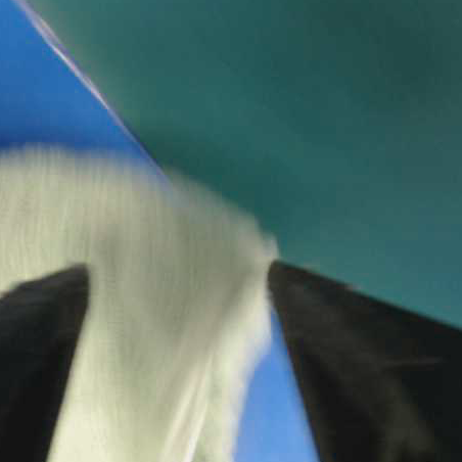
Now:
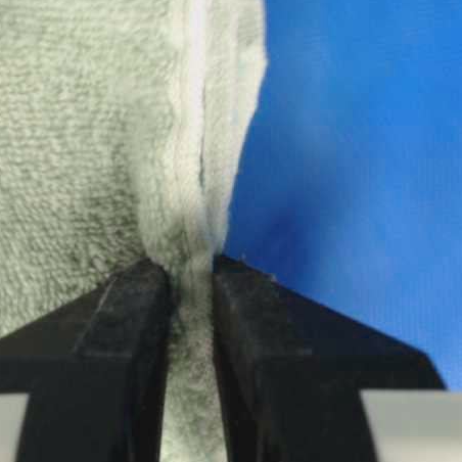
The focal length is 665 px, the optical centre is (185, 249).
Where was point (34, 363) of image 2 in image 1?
on the gripper
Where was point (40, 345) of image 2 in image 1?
on the gripper
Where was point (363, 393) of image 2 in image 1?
on the gripper
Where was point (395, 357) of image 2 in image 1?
on the gripper
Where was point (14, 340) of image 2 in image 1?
on the gripper
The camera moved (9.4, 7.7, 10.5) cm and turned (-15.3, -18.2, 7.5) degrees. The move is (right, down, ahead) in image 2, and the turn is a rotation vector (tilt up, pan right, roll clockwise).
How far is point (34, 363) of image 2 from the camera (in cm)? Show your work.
In image 1: it moves with the camera, so can't triangulate
Estimated depth ≈ 9.1 cm
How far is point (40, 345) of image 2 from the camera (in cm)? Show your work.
In image 1: it moves with the camera, so can't triangulate
Estimated depth ≈ 9.6 cm
